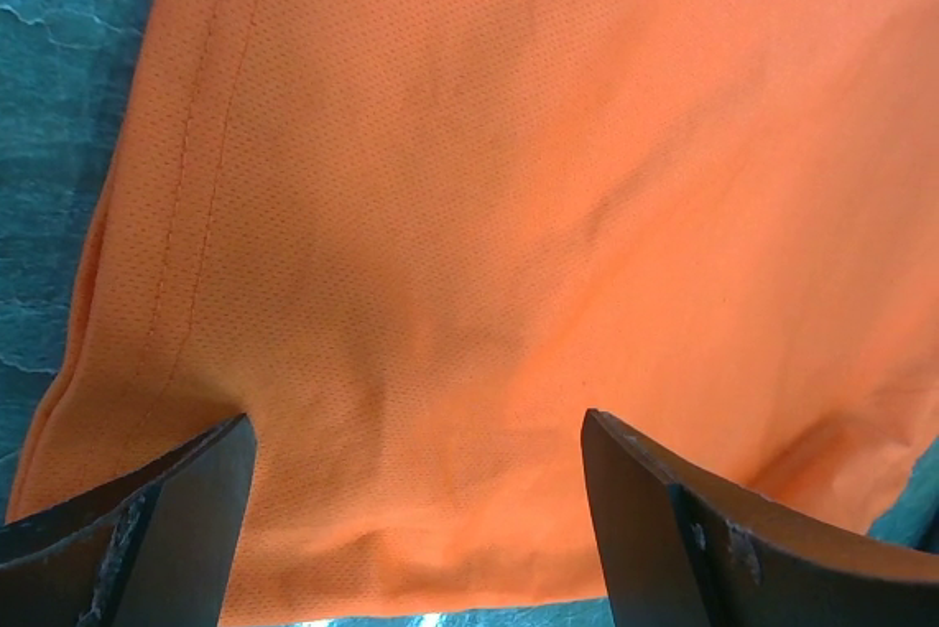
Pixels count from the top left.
Could you work out how far sideways the hand has to go to line up with the cloth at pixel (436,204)? [mm] A rough figure will do.

For the cloth: 5mm right.

By how much should the gripper move forward to bring its tips level with the cloth? [mm] A rough figure will do.

Roughly 48mm.

